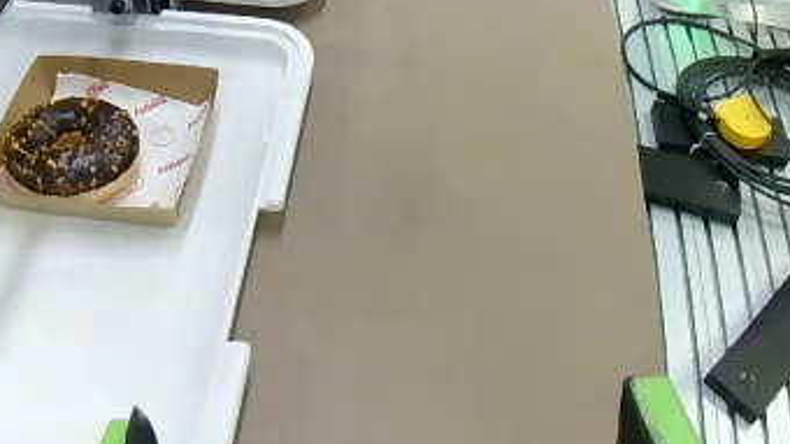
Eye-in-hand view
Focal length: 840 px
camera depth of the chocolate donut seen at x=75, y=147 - 55.0cm
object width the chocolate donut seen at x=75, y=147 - 9.1cm
